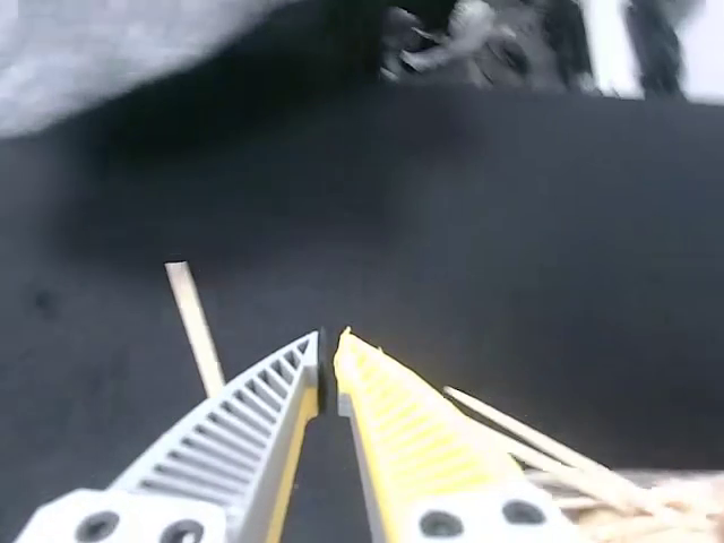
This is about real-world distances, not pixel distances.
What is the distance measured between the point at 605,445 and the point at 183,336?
333 mm

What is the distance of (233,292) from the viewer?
0.43 m

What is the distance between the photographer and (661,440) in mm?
372

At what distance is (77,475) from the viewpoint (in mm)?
368

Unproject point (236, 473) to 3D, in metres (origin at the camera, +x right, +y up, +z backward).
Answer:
(-0.021, -0.035, -0.087)

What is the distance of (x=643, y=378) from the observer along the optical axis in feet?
1.29

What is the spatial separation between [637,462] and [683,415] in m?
0.05

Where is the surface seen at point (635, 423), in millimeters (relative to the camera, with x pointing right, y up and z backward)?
(202, -114, -378)

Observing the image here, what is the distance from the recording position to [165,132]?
490 millimetres

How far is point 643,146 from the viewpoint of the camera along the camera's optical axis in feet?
1.57

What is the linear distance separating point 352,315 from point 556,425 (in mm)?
175

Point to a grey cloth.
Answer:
(114,58)

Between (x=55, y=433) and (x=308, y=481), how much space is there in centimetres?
19.1

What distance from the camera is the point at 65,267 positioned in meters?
0.44

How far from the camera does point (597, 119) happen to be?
493 millimetres
